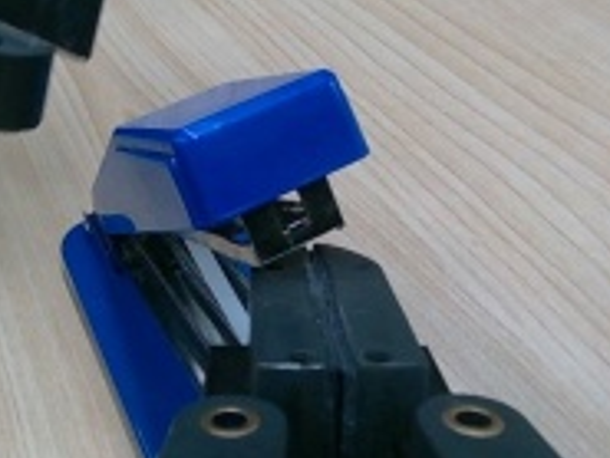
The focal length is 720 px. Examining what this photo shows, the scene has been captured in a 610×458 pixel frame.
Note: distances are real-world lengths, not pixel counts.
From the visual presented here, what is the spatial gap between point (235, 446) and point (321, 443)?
0.016m

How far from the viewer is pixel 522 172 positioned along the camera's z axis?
22.6cm

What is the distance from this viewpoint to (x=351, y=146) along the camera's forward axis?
0.331ft

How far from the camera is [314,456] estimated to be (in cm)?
7.8

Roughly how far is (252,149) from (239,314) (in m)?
0.063

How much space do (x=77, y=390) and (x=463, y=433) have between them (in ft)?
0.439

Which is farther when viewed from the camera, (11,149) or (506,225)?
(11,149)

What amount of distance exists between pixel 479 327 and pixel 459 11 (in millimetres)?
159

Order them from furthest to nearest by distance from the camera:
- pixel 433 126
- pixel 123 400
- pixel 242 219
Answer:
pixel 433 126 → pixel 123 400 → pixel 242 219

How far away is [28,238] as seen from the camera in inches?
8.62

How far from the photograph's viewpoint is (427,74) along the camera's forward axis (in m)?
0.266

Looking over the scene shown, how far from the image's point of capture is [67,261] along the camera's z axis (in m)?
0.198

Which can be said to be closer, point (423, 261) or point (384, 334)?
point (384, 334)

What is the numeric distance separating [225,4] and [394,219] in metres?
0.151

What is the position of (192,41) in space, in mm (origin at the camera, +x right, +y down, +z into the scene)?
(-47, -77, 295)

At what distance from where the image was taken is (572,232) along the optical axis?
20.7 cm

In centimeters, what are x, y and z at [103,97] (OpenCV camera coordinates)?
(-7.7, -5.1, 27.2)

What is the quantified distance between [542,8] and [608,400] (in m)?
0.178

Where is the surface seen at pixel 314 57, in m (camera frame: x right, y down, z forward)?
(0.003, -0.066, 0.281)

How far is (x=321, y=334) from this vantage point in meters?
0.085

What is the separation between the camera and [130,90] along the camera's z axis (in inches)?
10.78

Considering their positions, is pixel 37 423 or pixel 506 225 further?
pixel 506 225

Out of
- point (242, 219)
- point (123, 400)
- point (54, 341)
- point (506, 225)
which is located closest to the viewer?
point (242, 219)
